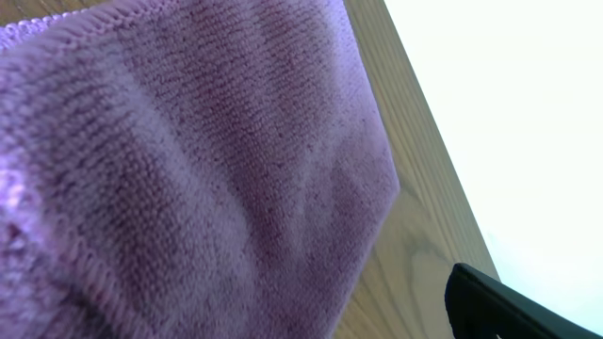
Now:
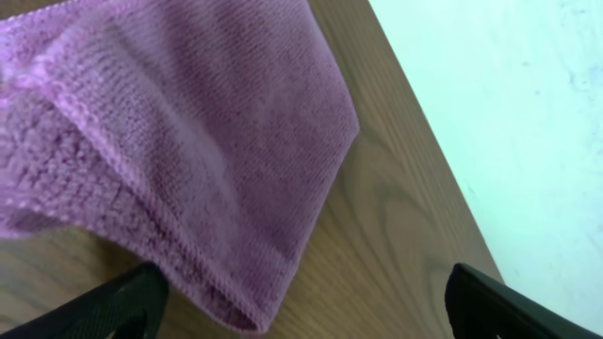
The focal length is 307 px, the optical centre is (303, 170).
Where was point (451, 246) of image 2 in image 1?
hidden
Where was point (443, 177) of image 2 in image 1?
[466, 222]
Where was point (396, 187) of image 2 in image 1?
[422, 238]
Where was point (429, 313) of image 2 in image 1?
out of view
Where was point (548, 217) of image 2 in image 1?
[577, 267]
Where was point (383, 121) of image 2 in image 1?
[411, 164]
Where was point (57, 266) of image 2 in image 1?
out of view
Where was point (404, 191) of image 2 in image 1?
[430, 241]
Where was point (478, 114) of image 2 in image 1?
[507, 157]
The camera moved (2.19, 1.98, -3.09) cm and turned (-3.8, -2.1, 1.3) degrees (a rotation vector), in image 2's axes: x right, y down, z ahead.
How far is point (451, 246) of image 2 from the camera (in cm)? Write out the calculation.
Match in image 1: hidden, so can't triangulate
Depth ≈ 34.6 cm
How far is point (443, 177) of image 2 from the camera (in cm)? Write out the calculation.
Match in image 1: (466, 222)
Lens distortion: small
With the camera's turn undone = (466, 222) rotated by (3.8, 2.1, -1.3) degrees = (480, 198)
Disparity in x = 480 - 443 = 37 px
Pixels from centre = 480 - 303 = 177 px
Depth = (focal length * move right - pixels from centre * move ahead) / disparity = (307 * 2.19 - 177 * (-3.09)) / 37 = (672.33 - (-546.93)) / 37 = 1219.26 / 37 = 33.0 cm
